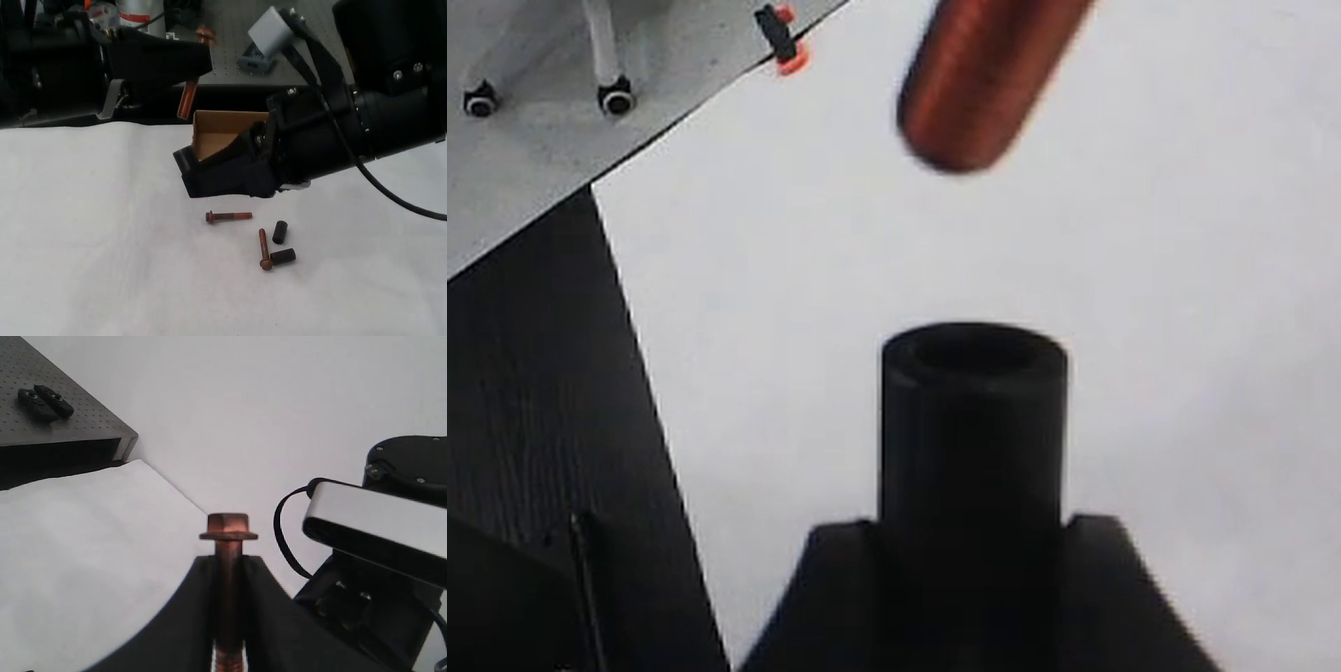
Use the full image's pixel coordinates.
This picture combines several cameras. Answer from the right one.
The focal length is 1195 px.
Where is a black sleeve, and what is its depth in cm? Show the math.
Position in the image: (970, 428)
Edge pixels: (877, 521), (1060, 524)
Apparent span = sqrt((1060 - 877)^2 + (524 - 521)^2) = 183 px
Real span: about 1.7 cm
Distance = focal length * real span / apparent span = 1195 * 1.7 / 183 = 11.1 cm
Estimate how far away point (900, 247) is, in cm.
54.4
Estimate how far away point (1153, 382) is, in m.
0.44
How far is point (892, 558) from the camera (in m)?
0.11
